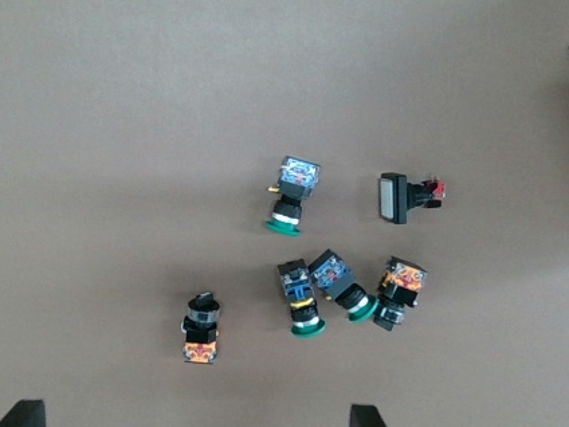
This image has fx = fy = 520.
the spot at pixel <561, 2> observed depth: 548 millimetres
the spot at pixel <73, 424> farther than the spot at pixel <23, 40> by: 92 millimetres
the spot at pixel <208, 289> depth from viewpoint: 571 millimetres
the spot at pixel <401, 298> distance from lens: 570 millimetres
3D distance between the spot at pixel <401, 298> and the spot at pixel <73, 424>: 409 millimetres
